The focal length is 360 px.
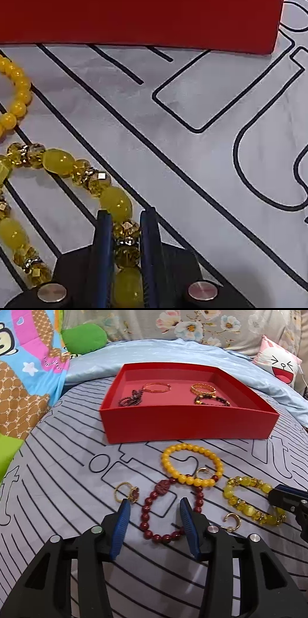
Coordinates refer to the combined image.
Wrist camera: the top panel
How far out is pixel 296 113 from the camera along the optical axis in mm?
148

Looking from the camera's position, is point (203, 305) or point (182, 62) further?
point (182, 62)

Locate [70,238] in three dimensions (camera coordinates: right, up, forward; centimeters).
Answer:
(-3.1, -3.2, 13.1)

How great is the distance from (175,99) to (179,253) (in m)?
0.081

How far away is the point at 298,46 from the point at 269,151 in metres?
0.065

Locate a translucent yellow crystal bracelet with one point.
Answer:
(61, 196)

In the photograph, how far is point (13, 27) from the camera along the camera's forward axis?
17.0 centimetres

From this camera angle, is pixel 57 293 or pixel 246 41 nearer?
pixel 57 293

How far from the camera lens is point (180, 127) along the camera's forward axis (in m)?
0.150

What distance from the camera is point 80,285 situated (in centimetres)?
8.1

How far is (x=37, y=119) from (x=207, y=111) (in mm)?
76

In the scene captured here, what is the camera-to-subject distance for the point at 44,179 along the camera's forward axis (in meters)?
0.144

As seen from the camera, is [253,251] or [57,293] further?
[253,251]

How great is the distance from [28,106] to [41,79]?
0.053 feet

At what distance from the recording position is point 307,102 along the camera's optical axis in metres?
0.151

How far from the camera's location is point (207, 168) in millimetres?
140

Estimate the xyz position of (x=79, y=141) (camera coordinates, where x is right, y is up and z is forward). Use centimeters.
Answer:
(-3.1, 0.5, 15.1)

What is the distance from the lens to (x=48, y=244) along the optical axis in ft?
0.429
